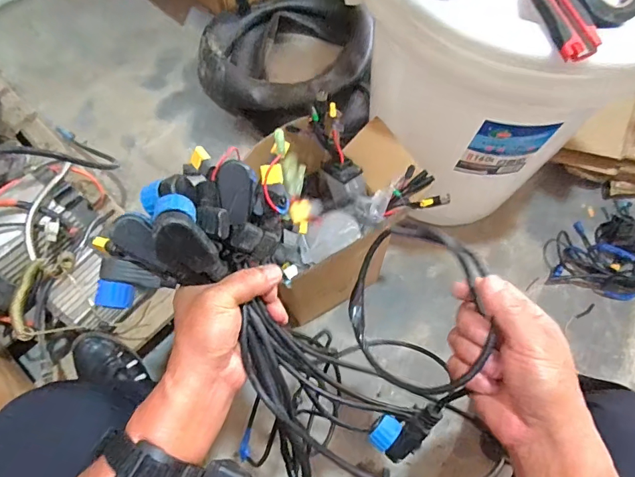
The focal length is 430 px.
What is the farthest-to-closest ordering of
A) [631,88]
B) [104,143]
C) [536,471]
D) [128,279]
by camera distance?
[104,143] > [631,88] > [128,279] > [536,471]

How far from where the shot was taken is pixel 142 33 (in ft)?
3.946

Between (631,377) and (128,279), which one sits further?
(631,377)

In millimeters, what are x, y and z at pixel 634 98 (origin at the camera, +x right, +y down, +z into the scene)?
(647, -282, 881)

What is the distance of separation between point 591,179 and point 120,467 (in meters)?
1.033

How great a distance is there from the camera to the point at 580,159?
0.935m

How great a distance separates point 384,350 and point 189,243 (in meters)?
0.616

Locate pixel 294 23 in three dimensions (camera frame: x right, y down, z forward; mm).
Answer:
(-57, -550, 1142)

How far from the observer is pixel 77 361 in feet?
2.300

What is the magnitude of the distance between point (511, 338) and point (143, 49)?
120.4 centimetres

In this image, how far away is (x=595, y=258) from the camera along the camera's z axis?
2.982ft

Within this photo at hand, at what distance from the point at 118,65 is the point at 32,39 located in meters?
0.225

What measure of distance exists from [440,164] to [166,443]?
2.132ft

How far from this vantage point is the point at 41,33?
1150 millimetres

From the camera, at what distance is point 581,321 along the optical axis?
856mm

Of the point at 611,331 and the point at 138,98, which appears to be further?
the point at 138,98

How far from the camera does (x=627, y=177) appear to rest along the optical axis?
0.911m

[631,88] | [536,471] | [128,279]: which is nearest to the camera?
[536,471]

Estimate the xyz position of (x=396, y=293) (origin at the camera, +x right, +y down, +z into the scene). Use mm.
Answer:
(168, 117, 907)

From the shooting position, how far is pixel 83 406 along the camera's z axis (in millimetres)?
406

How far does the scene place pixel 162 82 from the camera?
1.127 metres

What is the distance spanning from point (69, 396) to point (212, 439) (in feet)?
0.533
